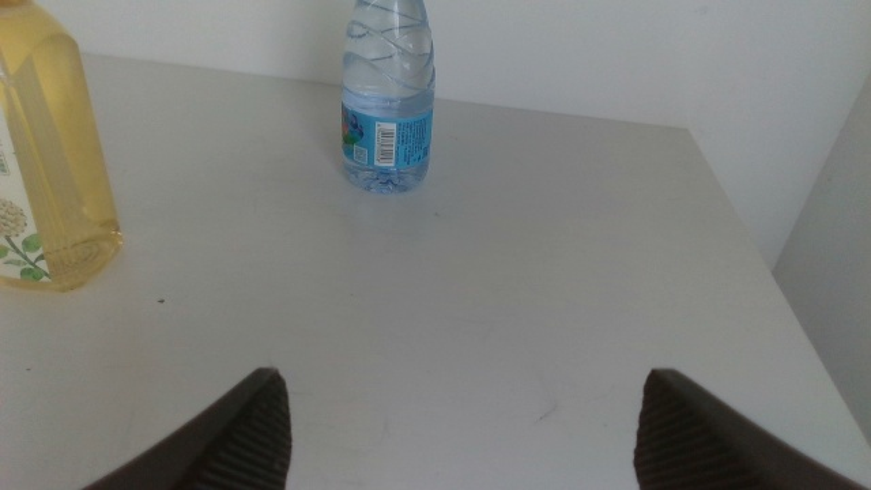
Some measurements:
Q: Which way, and how far, should the hand shift sideways to be centered on the bottle at [388, 75]?
A: About 3.7 centimeters to the left, I think.
Q: Along the tool's pointing axis, how far past the tip is the bottle at [388, 75]?
A: Roughly 31.0 centimeters ahead of the tips.
Q: Figure out if the end effector must move up or down in its own image frame to point at the bottle at [388, 75].
A: Up, as the camera sees it.
